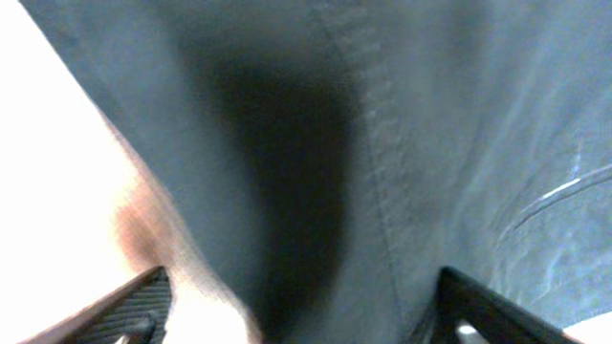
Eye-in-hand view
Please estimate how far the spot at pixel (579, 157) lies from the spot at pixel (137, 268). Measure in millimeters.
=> approx 215 mm
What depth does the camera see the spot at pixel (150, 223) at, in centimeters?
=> The camera is 10.2 cm from the spot at pixel (150, 223).
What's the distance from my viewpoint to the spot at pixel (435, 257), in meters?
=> Depth: 0.164 m.
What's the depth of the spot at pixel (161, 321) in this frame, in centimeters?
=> About 8.9 cm.
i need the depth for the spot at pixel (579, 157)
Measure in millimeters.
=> About 164 mm from the camera.
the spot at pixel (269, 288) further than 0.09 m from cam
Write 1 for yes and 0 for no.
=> 1
